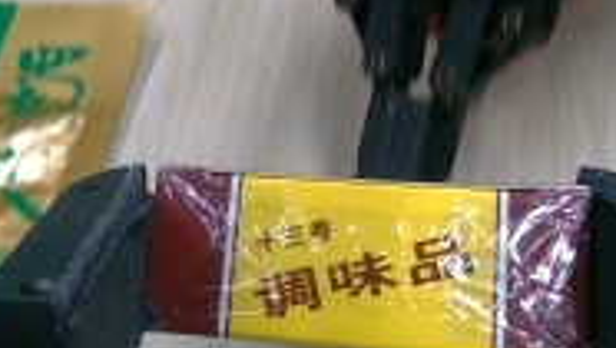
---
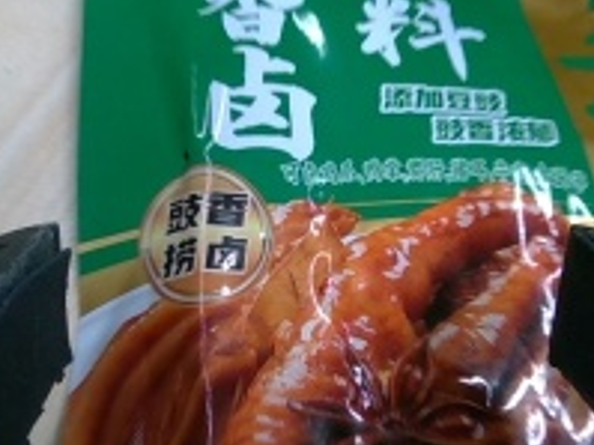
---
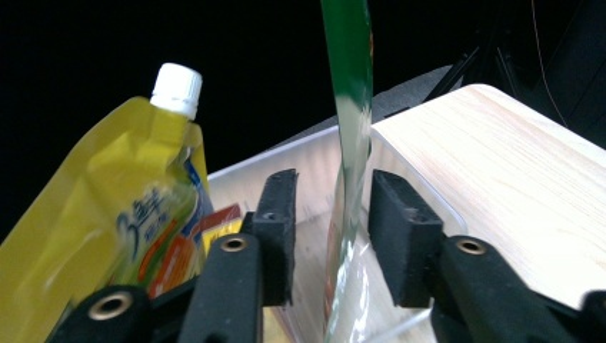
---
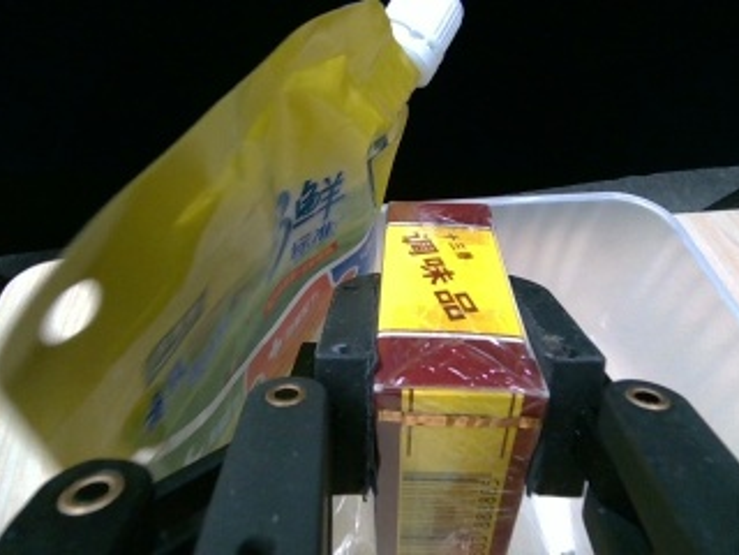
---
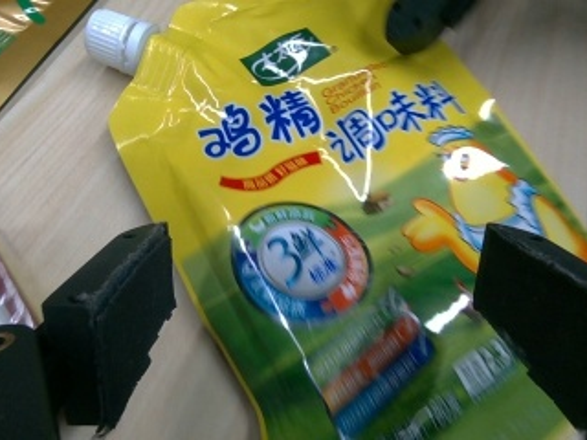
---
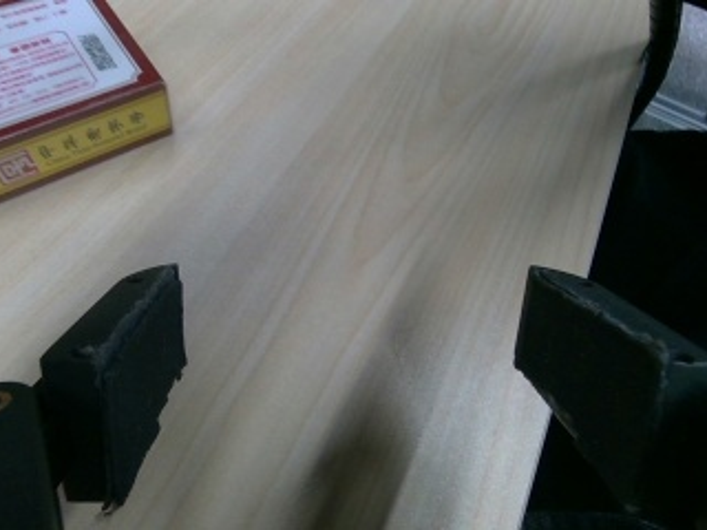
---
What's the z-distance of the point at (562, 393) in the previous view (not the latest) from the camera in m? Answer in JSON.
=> {"answer_m": 0.069}
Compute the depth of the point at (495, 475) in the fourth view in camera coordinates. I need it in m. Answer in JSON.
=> {"answer_m": 0.078}
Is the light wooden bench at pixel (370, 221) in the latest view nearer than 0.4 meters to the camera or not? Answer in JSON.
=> {"answer": true}
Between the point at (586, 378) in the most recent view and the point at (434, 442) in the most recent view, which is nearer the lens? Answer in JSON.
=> {"answer": "point at (586, 378) in the most recent view"}
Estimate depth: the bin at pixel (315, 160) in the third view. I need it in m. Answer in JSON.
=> {"answer_m": 0.264}
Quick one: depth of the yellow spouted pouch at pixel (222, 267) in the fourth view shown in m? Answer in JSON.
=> {"answer_m": 0.095}
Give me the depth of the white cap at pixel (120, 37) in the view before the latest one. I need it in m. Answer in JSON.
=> {"answer_m": 0.149}
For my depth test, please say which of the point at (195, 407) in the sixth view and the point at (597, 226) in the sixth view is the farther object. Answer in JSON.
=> {"answer": "point at (597, 226) in the sixth view"}
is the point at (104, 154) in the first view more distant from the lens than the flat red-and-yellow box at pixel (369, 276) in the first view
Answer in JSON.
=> {"answer": true}
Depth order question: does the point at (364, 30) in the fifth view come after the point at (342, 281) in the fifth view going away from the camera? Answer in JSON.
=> {"answer": true}
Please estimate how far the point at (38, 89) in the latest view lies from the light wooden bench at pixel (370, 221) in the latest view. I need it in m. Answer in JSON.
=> {"answer_m": 0.109}
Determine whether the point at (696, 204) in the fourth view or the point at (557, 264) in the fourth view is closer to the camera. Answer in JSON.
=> {"answer": "point at (557, 264) in the fourth view"}
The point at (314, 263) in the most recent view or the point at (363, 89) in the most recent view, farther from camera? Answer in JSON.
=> {"answer": "point at (363, 89) in the most recent view"}
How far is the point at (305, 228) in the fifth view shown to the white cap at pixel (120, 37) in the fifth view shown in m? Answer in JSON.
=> {"answer_m": 0.103}
